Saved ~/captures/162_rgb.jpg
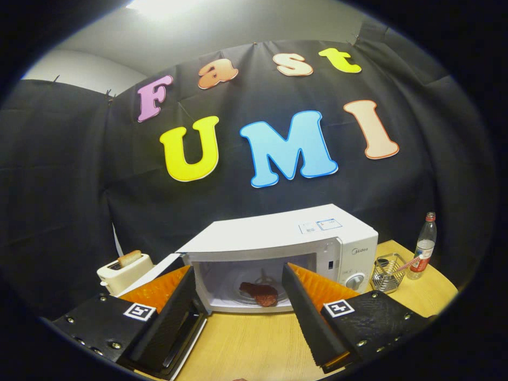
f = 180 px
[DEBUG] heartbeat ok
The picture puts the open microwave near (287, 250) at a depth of 26.2 cm.
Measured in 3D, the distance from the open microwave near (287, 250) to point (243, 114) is 65.4 cm.
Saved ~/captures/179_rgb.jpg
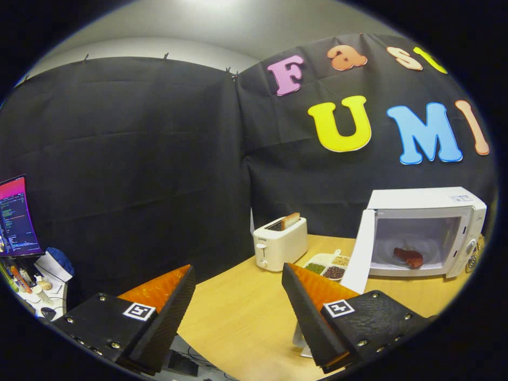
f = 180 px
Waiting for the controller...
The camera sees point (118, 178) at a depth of 56.2 cm.
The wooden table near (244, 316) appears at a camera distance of 33.1 cm.
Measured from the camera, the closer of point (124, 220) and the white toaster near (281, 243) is the white toaster near (281, 243).
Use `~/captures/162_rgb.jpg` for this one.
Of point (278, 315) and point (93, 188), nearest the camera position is point (278, 315).
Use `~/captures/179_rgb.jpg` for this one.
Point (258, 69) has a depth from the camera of 94.2 cm.
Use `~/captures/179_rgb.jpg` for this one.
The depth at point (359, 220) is 69.3 cm.
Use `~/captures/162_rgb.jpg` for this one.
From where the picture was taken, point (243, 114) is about 69.3 cm away.
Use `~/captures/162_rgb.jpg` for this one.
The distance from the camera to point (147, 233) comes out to 73.8 cm.
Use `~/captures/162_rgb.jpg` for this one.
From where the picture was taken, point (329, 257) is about 25.0 cm away.
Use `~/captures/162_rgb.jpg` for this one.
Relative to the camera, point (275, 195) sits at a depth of 67.1 cm.
